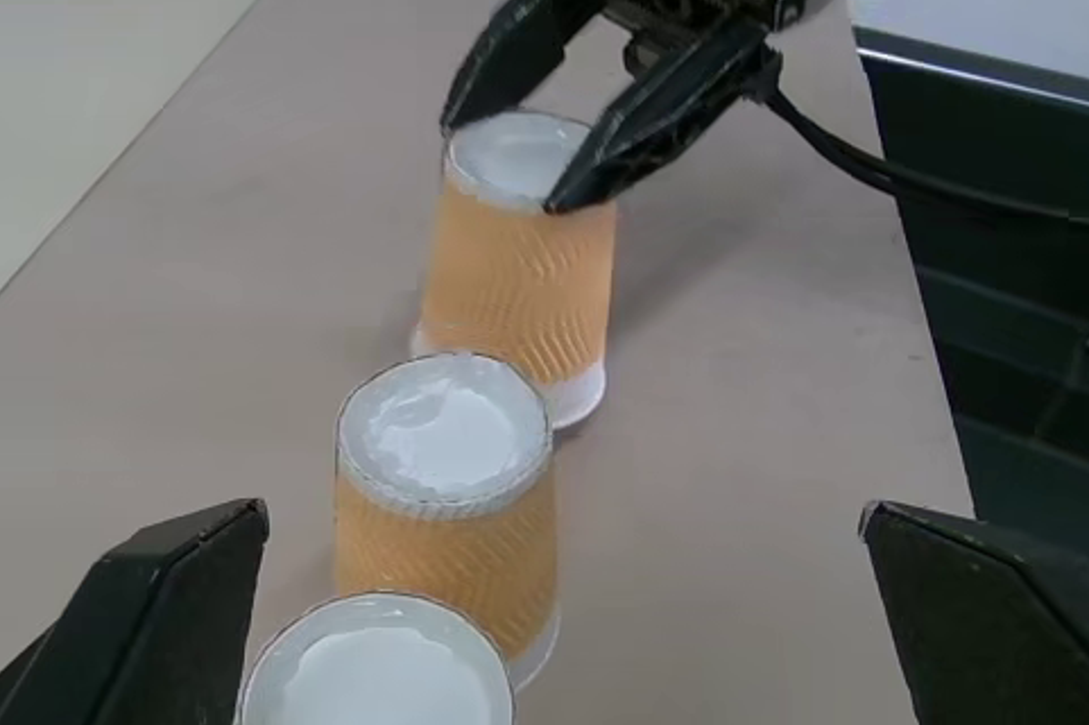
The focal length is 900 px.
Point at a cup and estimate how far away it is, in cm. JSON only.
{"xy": [517, 288], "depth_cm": 28.4}
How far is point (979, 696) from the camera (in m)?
0.081
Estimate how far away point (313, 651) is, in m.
0.189
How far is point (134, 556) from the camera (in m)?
0.077
